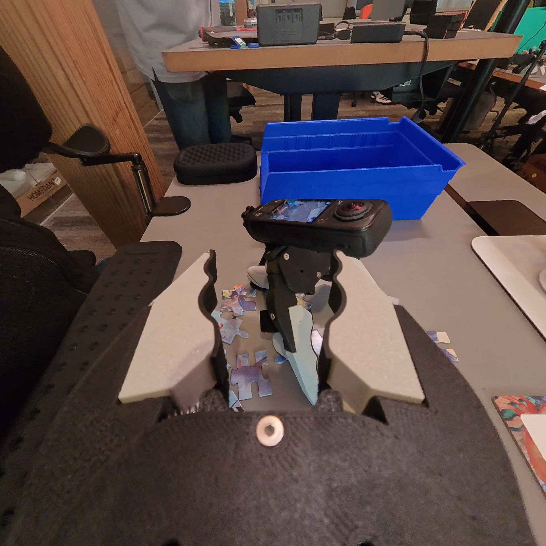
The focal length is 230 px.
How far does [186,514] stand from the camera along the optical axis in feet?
0.13

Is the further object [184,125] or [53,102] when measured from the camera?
[184,125]

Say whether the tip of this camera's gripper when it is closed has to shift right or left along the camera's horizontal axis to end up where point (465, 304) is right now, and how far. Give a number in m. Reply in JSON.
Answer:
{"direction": "right", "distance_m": 0.246}

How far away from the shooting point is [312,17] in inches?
18.39

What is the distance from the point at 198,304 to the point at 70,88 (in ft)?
2.04

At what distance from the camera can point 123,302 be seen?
0.29 metres

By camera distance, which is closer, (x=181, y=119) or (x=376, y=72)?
(x=376, y=72)

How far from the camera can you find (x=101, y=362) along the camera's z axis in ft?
0.22

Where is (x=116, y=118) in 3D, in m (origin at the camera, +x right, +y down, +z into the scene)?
(-0.362, -0.357, 0.530)

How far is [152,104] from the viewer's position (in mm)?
3496

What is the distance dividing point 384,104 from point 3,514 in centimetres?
475.8

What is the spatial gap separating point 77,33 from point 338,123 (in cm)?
51.9

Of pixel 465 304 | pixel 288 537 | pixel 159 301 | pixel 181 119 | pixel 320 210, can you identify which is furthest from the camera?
pixel 181 119

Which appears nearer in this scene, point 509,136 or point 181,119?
point 181,119

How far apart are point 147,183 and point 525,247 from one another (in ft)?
2.26

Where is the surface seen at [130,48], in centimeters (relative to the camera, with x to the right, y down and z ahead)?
(-50.7, -79.7, 81.3)

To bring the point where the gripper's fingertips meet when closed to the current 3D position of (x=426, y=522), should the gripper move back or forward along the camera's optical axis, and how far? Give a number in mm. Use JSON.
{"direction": "back", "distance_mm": 114}

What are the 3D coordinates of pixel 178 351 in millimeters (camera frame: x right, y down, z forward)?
(-29, 24, 71)

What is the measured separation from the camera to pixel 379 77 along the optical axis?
531 mm

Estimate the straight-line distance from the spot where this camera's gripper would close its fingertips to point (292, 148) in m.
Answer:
0.42

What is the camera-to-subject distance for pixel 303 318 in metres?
0.21

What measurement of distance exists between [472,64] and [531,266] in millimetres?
2603

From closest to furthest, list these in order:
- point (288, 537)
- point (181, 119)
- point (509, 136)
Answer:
point (288, 537) < point (181, 119) < point (509, 136)

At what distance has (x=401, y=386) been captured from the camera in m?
0.06

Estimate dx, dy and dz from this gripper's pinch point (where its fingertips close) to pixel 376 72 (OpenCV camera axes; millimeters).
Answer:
(234, -442, 370)

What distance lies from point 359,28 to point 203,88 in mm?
706

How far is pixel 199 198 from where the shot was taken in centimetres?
47.7
